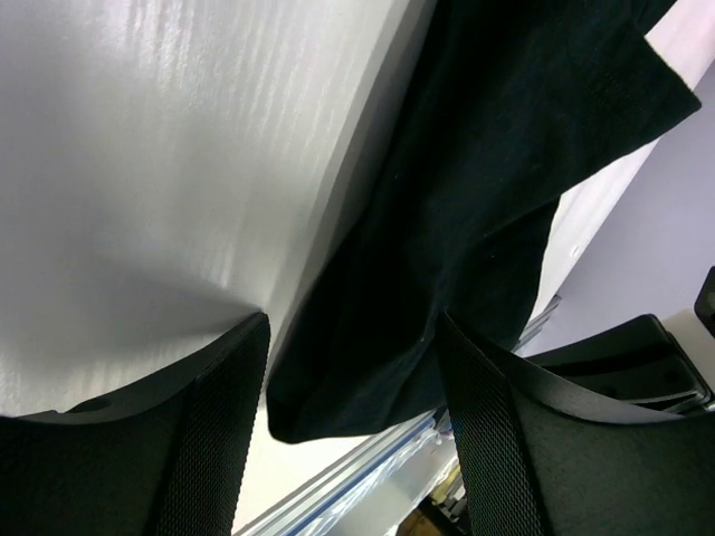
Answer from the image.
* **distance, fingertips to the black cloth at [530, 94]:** 97 millimetres
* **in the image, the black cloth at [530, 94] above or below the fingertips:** above
